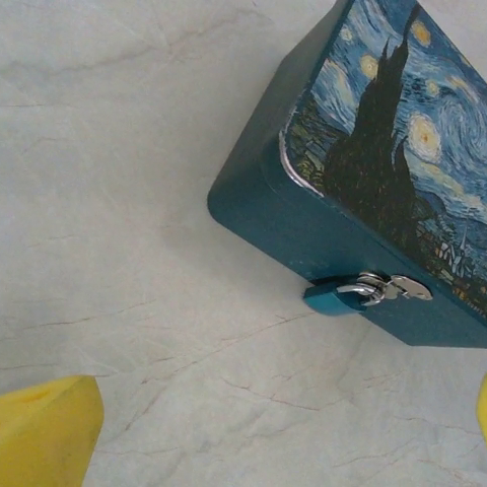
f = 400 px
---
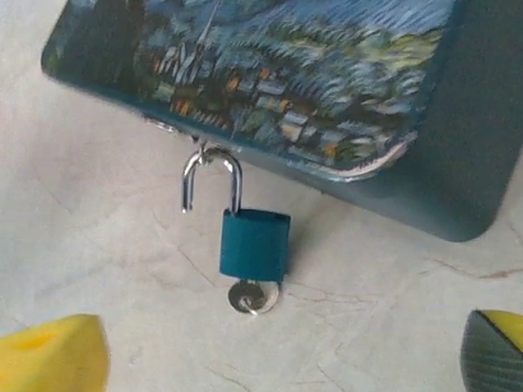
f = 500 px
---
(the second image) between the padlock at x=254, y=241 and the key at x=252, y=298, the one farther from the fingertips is the key.
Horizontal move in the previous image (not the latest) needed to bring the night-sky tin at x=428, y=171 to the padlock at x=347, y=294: left.
